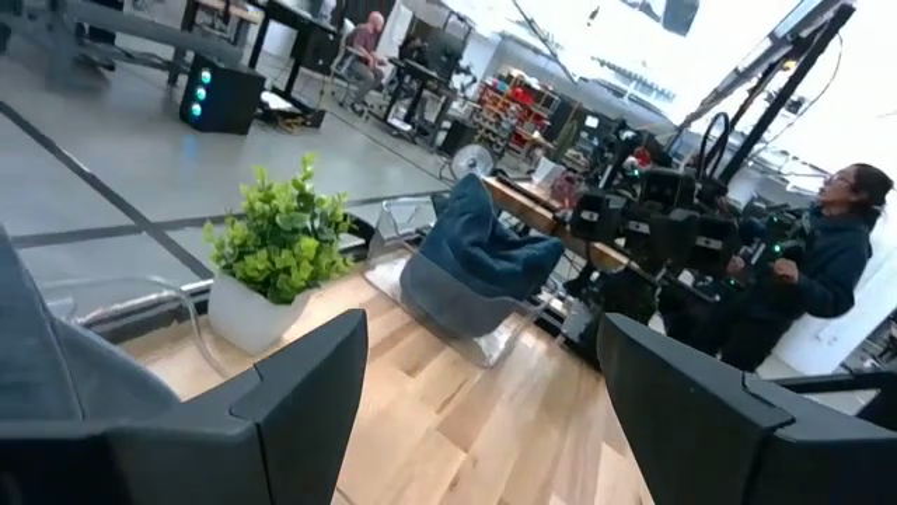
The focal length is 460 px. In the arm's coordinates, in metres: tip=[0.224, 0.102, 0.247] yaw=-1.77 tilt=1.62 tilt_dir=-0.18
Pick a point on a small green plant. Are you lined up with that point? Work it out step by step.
Small green plant: pixel (275, 246)
Spot straight below the gripper: below the picture
Offset right in the picture ~ -0.118 m
Offset up in the picture ~ 0.258 m
Picture right, in the arm's axes = (cos(yaw), sin(yaw)) = (cos(-1.77), sin(-1.77)) = (-0.198, -0.980)
Picture up, in the arm's axes = (-sin(yaw), cos(yaw)) = (0.980, -0.198)
Move = offset right * picture right + offset up * picture up = -0.118 * (-0.198, -0.980) + 0.258 * (0.980, -0.198) = (0.276, 0.065) m
Target = tip + move = (0.224, 0.102) + (0.276, 0.065) = (0.500, 0.167) m
Length of the move = sqrt(0.276**2 + 0.065**2) = 0.284 m
Lined up (within 0.02 m)? 0.284 >= 0.02, so no
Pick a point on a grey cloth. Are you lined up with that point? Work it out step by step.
Grey cloth: pixel (53, 372)
Spot straight below the gripper: below the picture
Offset right in the picture ~ -0.144 m
Offset up in the picture ~ 0.076 m
Picture right, in the arm's axes = (cos(yaw), sin(yaw)) = (cos(-1.77), sin(-1.77)) = (-0.198, -0.980)
Picture up, in the arm's axes = (-sin(yaw), cos(yaw)) = (0.980, -0.198)
Move = offset right * picture right + offset up * picture up = -0.144 * (-0.198, -0.980) + 0.076 * (0.980, -0.198) = (0.103, 0.126) m
Target = tip + move = (0.224, 0.102) + (0.103, 0.126) = (0.327, 0.228) m
Length of the move = sqrt(0.103**2 + 0.126**2) = 0.163 m
Lined up (within 0.02 m)? 0.163 >= 0.02, so no
